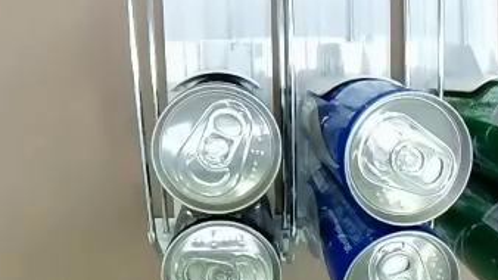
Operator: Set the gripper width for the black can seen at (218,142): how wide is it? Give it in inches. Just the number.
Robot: 2.0
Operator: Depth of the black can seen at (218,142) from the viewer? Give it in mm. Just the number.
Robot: 207
